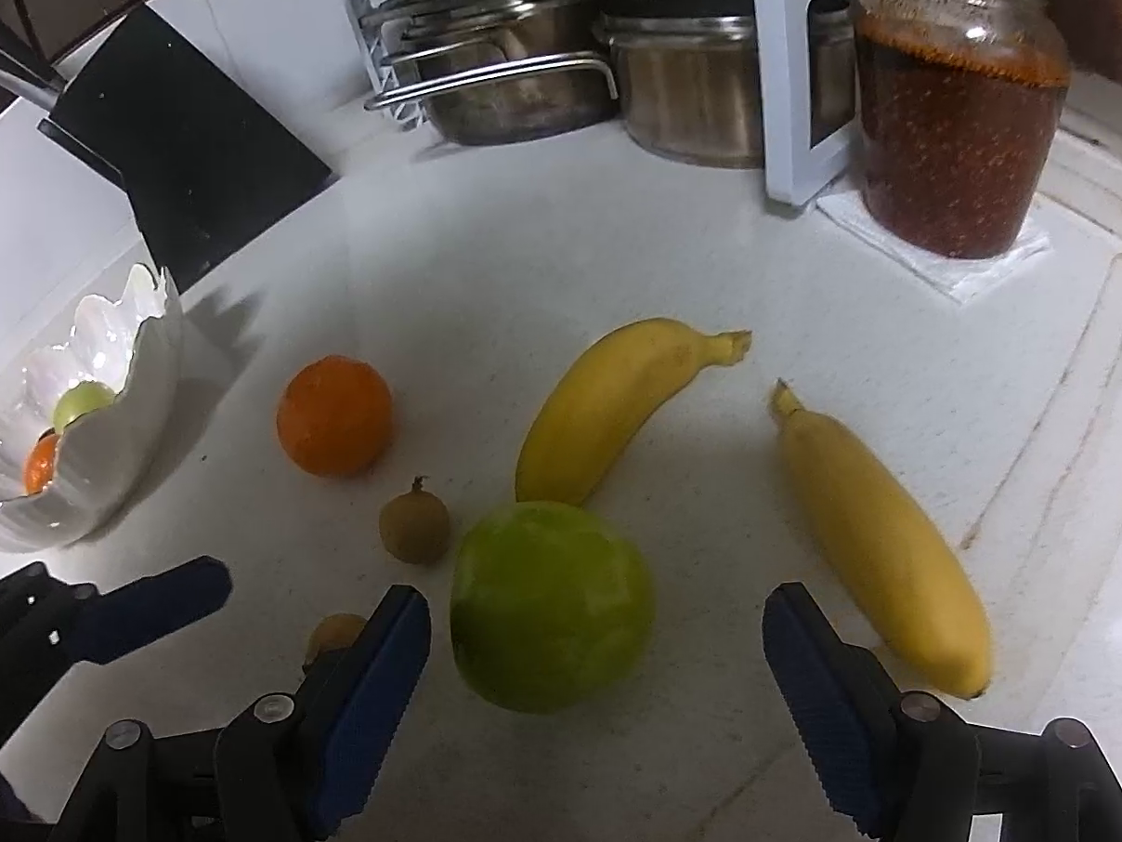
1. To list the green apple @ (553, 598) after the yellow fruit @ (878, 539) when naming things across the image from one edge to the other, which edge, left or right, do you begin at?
right
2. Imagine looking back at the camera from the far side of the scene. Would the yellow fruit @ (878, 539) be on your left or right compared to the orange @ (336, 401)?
left
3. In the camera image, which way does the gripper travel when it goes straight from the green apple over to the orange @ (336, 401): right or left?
left
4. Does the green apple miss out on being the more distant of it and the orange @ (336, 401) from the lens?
yes
